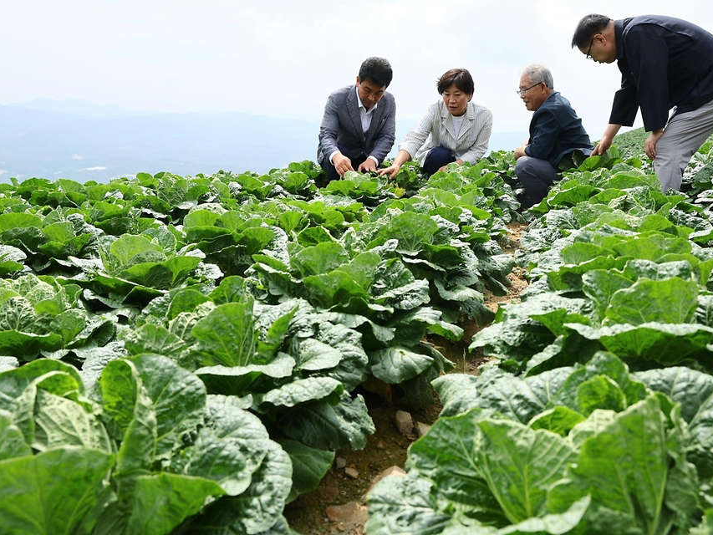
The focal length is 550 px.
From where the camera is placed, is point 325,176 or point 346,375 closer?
point 346,375

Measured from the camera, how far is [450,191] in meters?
5.80

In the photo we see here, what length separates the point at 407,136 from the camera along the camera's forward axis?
26.9 ft

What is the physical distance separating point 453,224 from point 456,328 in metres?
1.16

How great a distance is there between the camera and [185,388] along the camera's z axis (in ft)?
5.42

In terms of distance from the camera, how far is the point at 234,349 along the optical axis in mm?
2101

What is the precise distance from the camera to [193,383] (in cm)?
165

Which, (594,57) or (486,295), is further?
(594,57)

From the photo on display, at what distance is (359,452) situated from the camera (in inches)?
103

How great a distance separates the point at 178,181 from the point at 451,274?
3.30 meters

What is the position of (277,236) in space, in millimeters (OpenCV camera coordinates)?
(-546, -216, 3830)

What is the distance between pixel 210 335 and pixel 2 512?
92cm

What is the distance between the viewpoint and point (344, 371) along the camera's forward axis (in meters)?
2.31

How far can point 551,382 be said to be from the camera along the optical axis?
1.61 metres

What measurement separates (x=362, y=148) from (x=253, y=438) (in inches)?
276

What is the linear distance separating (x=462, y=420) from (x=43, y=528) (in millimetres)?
1037

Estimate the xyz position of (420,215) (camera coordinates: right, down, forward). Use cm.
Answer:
(41, -33, 352)

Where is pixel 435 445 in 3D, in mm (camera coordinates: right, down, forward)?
(214, 486, 1503)

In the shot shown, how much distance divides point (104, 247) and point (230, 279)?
128cm

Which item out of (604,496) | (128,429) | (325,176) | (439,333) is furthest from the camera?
(325,176)

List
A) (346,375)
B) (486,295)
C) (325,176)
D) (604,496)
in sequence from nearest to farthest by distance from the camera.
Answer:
(604,496), (346,375), (486,295), (325,176)

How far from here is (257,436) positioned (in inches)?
64.1

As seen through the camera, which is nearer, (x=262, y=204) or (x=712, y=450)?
(x=712, y=450)
